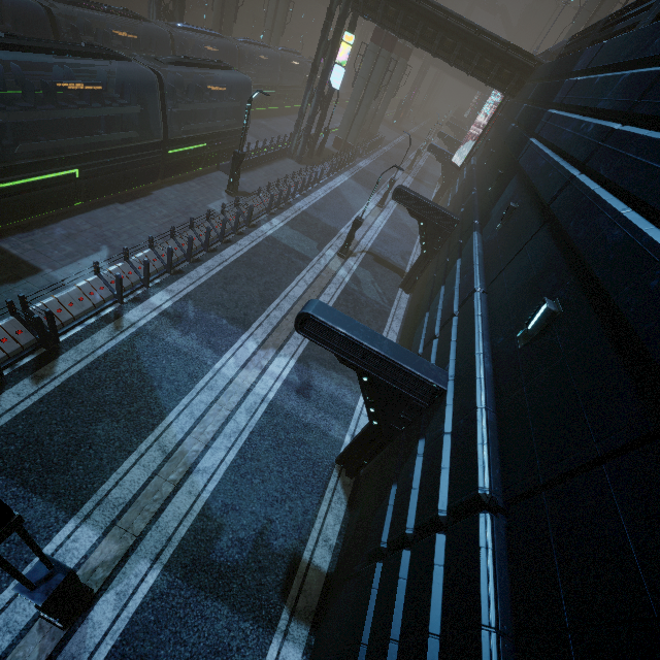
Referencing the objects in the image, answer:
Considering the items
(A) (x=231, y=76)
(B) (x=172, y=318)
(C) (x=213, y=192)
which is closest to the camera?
(B) (x=172, y=318)

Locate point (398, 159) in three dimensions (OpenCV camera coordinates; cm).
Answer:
(896, -2229, 4309)

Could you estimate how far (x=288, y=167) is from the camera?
26.2 meters

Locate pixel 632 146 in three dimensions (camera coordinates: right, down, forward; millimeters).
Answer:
(4901, -2964, 5344)

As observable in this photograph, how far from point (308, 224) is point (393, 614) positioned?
64.0 ft

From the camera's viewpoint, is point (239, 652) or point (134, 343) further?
point (134, 343)

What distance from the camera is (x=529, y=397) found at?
4.81 m

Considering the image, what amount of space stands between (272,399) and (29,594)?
703cm

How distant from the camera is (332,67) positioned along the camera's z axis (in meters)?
23.2

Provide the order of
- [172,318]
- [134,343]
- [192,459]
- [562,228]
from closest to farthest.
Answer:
1. [562,228]
2. [192,459]
3. [134,343]
4. [172,318]

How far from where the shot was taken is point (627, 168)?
5.15 m

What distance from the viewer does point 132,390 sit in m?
9.54

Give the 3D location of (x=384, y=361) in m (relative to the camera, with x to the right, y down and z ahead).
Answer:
(1.18, 0.68, 7.18)

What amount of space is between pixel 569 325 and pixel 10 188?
16.5 m

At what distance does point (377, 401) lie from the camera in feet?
25.9

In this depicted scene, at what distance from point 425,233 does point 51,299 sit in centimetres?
1585

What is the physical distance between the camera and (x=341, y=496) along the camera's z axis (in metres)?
9.71

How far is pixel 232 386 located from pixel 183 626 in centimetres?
588

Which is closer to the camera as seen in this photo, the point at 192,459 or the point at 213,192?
the point at 192,459

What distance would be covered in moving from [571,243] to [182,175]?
71.9 ft

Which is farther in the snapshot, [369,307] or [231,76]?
[231,76]

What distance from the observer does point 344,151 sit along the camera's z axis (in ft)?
105

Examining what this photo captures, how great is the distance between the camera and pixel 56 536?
22.5ft
